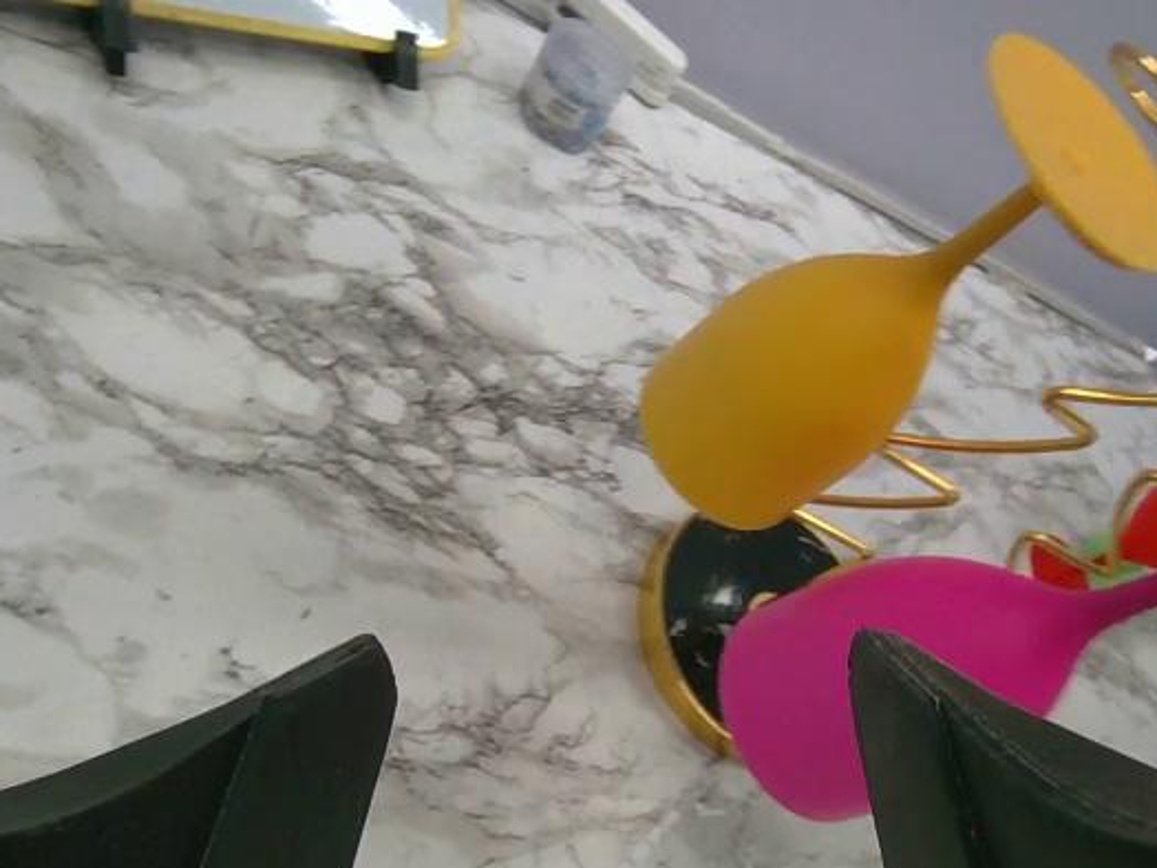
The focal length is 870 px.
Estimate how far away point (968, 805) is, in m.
0.096
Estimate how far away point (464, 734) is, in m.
0.393
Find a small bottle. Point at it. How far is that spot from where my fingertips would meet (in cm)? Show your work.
Where the fingertips would meet: at (619, 649), depth ≈ 14.9 cm
Small bottle: at (581, 71), depth ≈ 53.6 cm
Forward = object depth − fingertip depth = 53.6 − 14.9 = 38.7 cm
Right of the fingertips ≈ -4.3 cm
Down from the fingertips ≈ -31.2 cm
Straight-line distance = √(forward² + right² + down²) = √(38.7² + (-4.3)² + (-31.2)²) = 49.9 cm
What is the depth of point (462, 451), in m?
0.448
